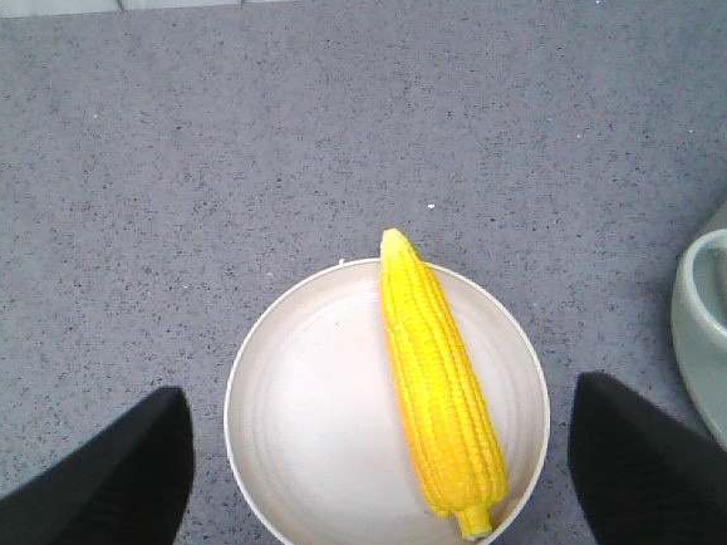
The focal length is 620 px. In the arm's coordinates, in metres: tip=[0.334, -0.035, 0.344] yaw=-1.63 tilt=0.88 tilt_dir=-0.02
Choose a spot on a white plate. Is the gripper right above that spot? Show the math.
White plate: at (306, 430)
Going straight down, the gripper lands at: (390, 542)
Gap right in the picture ≈ -0.051 m
Gap up in the picture ≈ 0.064 m
Picture right, in the arm's axes = (cos(yaw), sin(yaw)) = (cos(-1.63), sin(-1.63)) = (-0.059, -0.998)
Picture up, in the arm's axes = (-sin(yaw), cos(yaw)) = (0.998, -0.059)
Move = gap right × picture right + gap up × picture up = -0.051 × (-0.059, -0.998) + 0.064 × (0.998, -0.059) = (0.067, 0.047) m
Target = tip + move = (0.334, -0.035) + (0.067, 0.047) = (0.401, 0.012) m
Length of the move = √(0.067² + 0.047²) = 0.082 m
Lined up (within 0.02 m)? 0.082 ≥ 0.02, so no
